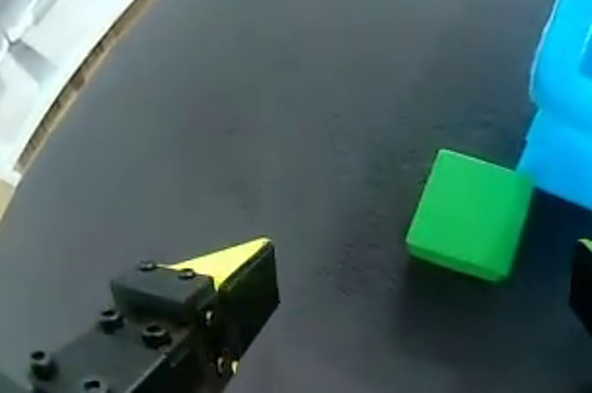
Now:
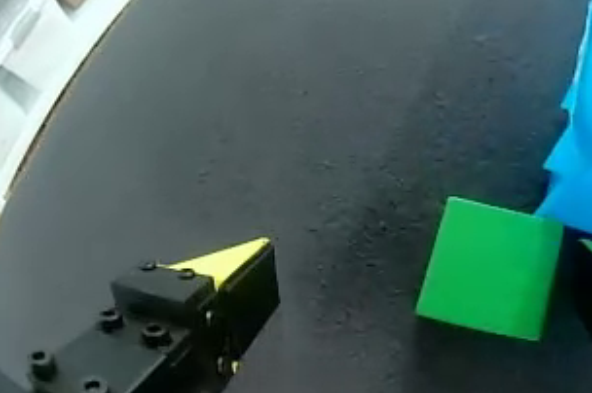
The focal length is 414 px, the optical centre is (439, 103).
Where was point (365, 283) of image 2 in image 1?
[366, 228]
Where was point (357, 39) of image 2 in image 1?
[374, 24]
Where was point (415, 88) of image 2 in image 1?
[422, 67]
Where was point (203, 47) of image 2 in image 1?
[236, 23]
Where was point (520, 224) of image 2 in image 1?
[499, 175]
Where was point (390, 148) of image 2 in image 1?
[397, 116]
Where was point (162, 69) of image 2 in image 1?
[197, 40]
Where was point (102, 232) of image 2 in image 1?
[131, 180]
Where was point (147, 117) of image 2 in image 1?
[181, 81]
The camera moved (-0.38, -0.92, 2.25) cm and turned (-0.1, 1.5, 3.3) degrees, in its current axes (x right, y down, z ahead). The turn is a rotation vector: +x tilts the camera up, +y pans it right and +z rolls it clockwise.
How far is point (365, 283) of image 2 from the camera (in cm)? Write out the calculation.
Same point in image 1: (366, 228)
Lens distortion: too large to triangulate
Depth by eye ~ 11.2 cm
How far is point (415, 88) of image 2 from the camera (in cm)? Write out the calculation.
Same point in image 1: (422, 67)
Lens distortion: small
With the camera's turn undone = (422, 67) rotated by (0.1, -1.5, -3.3) degrees = (409, 68)
Parallax in y = 68 - 88 = -20 px
Pixels from centre = 68 - 103 = -35 px
Depth = (focal length * move down - pixels from centre * move ahead) / parallax = (414 * (-0.92) - (-35) * 2.25) / (-20) = (-380.88 - (-78.75)) / (-20) = -302.13 / (-20) = 15.1 cm
